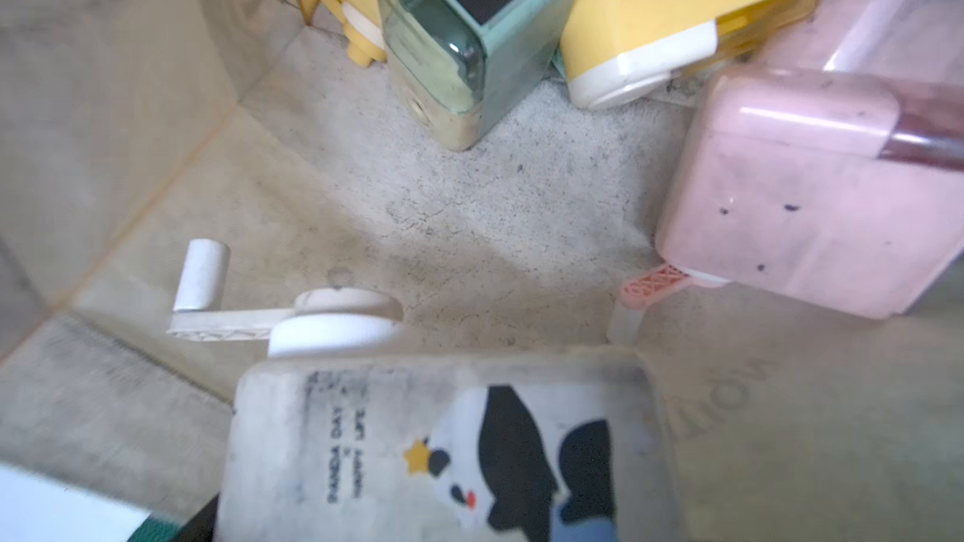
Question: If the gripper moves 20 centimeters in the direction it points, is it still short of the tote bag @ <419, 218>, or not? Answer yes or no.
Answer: No

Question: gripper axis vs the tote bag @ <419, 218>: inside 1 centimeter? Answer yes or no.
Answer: No

